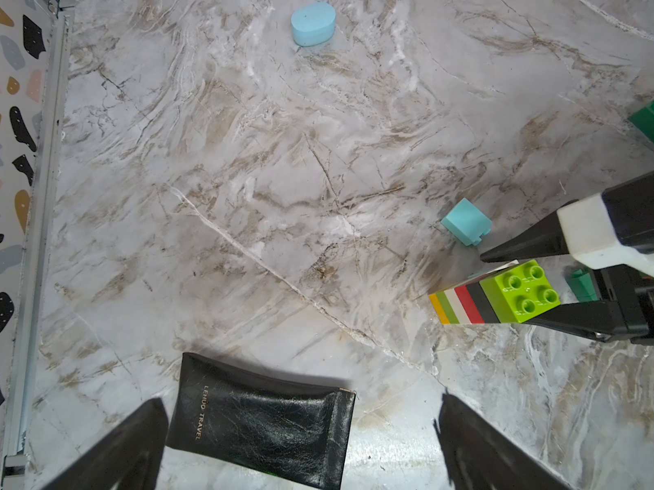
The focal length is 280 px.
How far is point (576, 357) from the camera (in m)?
0.287
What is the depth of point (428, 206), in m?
0.330
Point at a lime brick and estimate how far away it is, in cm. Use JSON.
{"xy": [522, 297], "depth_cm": 18.5}
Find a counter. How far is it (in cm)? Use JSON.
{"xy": [254, 212], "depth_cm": 33.6}
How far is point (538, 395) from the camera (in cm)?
28.0
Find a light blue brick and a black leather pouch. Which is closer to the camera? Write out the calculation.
Light blue brick: at (467, 223), depth ~ 30.7 cm
Black leather pouch: at (263, 428), depth ~ 26.7 cm
Comparison: 26.7 < 30.7
Closer to the camera: black leather pouch
